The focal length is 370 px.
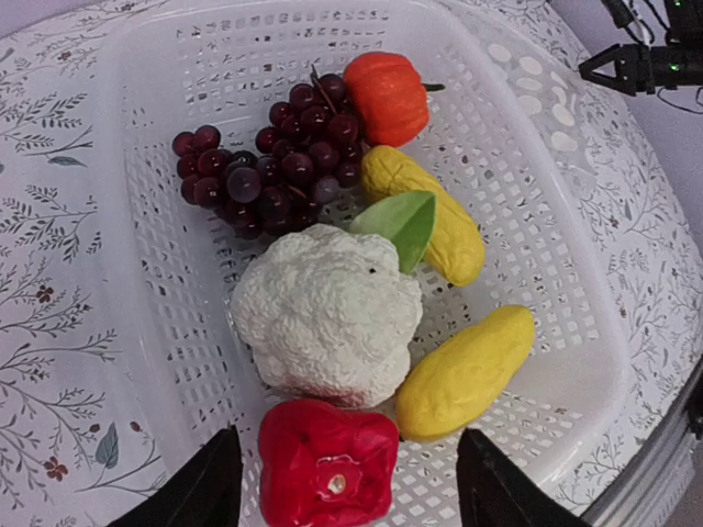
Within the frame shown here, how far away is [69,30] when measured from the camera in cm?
27.8

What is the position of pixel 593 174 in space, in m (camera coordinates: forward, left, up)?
(0.402, -0.314, 0.109)

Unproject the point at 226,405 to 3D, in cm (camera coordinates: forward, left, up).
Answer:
(20.6, 7.3, -8.8)

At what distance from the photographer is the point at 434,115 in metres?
0.29

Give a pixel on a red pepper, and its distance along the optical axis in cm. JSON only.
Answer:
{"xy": [328, 461], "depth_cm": 14.9}

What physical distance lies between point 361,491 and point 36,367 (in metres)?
0.23

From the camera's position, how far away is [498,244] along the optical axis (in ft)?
0.87

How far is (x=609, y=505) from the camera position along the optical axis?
0.890ft

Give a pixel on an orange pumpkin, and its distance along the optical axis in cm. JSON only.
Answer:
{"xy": [386, 96], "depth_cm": 24.2}

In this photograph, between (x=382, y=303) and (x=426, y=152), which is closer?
(x=382, y=303)

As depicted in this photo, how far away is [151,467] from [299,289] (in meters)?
0.16

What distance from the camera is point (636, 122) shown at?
50.1 centimetres

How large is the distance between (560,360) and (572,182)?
24.9 centimetres

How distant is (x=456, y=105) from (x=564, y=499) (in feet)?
1.20

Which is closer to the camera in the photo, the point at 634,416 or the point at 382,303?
the point at 382,303

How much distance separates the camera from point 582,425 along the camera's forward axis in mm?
179

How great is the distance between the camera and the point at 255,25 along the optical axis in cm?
22.1

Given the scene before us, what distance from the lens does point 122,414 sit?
20.5 cm

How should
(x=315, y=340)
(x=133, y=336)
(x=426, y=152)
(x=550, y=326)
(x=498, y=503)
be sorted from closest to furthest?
(x=498, y=503) < (x=133, y=336) < (x=315, y=340) < (x=550, y=326) < (x=426, y=152)
